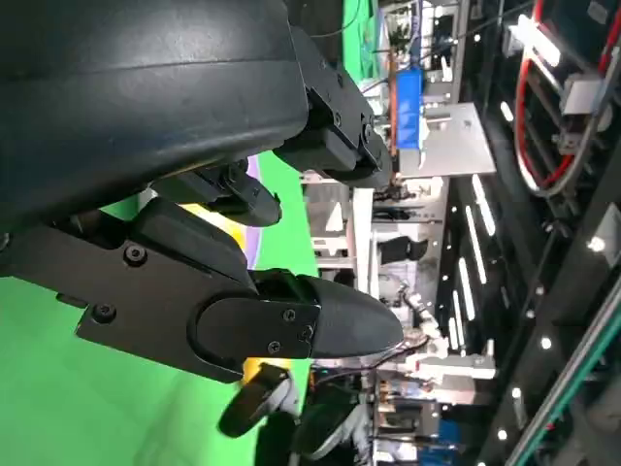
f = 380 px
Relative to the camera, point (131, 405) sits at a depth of 26 cm.
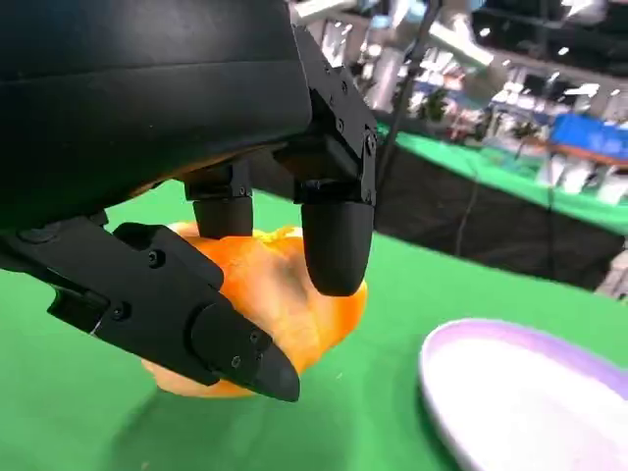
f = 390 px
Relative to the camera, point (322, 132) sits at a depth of 11 cm.
